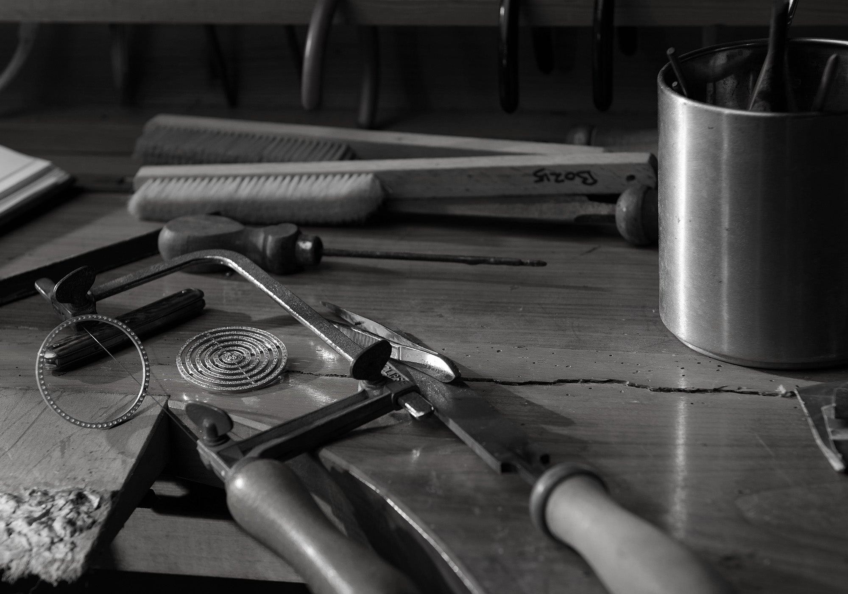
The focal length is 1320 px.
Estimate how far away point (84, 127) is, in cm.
89.6
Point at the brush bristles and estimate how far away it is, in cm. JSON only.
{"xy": [263, 198], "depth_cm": 71.1}
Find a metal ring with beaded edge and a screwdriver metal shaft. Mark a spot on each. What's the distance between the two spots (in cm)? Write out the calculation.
Metal ring with beaded edge: at (137, 348), depth ≈ 55.0 cm
Screwdriver metal shaft: at (433, 258), depth ≈ 66.0 cm
Difference in the image plane ≈ 13.1 cm
Depth difference = 66.0 - 55.0 = 11.0 cm
Total distance = sqrt(difference in the image plane^2 + depth difference^2) = sqrt(13.1^2 + 11.0^2) = 17.1 cm
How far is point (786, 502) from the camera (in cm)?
47.7
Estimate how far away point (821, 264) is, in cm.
51.5
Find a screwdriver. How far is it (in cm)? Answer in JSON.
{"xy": [284, 245], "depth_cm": 64.9}
